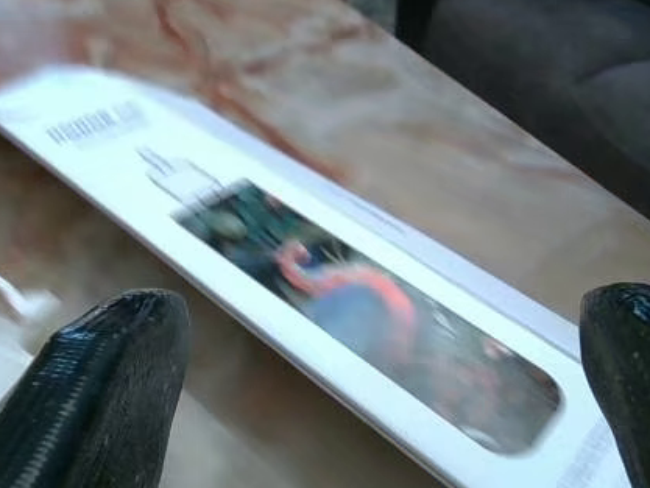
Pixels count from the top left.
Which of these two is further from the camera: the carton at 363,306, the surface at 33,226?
The surface at 33,226

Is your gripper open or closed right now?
The gripper is open, with its two fingers wide apart.

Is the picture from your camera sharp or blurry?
The picture is blurry, so the print on the box can't be read clearly.

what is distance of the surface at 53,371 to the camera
About 7.1 centimetres

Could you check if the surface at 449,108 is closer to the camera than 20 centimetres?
No

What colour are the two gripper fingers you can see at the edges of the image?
The gripper fingers are black.

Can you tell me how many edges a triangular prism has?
Nine edges

